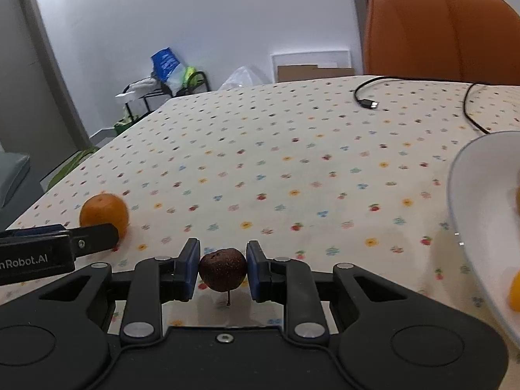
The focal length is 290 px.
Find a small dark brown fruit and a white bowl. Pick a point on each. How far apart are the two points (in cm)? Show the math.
Small dark brown fruit: pixel (222, 269), depth ~ 11.7 cm
White bowl: pixel (470, 192), depth ~ 13.3 cm
Gap across the image ~ 15.5 cm
Depth gap = 13.3 - 11.7 = 1.6 cm
Straight-line distance = sqrt(gap across the image**2 + depth gap**2) = sqrt(15.5**2 + 1.6**2) = 15.6 cm
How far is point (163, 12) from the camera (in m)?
1.693
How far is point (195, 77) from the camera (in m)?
1.802
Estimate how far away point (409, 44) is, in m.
0.403
